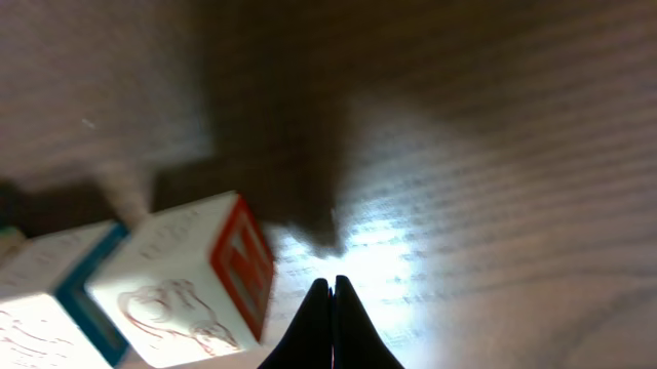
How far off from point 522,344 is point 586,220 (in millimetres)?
55

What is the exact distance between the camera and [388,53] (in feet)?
0.26

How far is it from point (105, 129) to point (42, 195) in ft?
0.10

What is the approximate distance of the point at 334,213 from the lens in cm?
9.9

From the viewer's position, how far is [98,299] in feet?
0.25

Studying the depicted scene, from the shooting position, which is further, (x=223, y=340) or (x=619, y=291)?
(x=619, y=291)

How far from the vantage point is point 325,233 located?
10.2 centimetres

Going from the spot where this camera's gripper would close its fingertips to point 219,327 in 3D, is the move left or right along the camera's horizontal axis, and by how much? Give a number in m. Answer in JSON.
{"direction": "left", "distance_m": 0.025}

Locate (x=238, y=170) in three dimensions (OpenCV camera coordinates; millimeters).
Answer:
(-24, -3, 93)

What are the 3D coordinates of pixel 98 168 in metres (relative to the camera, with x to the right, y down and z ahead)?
(-0.064, -0.004, 0.093)

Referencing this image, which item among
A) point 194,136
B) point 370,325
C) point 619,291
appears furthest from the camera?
point 619,291

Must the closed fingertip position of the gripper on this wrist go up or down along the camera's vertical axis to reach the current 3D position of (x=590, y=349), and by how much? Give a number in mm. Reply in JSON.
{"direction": "down", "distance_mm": 28}

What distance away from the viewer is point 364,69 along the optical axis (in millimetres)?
81

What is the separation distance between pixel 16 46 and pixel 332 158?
8.1 cm

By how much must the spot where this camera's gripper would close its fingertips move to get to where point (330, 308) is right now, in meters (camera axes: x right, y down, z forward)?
(0.001, -0.006, -0.019)

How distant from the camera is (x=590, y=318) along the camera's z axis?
0.12 metres

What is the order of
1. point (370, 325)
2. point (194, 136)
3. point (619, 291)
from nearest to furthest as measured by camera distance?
point (370, 325) < point (194, 136) < point (619, 291)

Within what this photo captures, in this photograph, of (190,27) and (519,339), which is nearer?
(190,27)

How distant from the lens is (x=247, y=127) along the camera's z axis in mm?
88

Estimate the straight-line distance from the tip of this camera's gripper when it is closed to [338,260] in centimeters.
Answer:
1.6

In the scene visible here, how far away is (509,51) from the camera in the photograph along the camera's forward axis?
79 millimetres

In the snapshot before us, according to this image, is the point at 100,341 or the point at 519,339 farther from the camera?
the point at 519,339

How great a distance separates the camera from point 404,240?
0.10 meters

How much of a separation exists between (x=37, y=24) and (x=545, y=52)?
0.12 metres

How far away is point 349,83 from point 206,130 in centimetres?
3.9

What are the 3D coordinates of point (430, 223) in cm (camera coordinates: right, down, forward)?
(3.2, 1.2, 10.1)
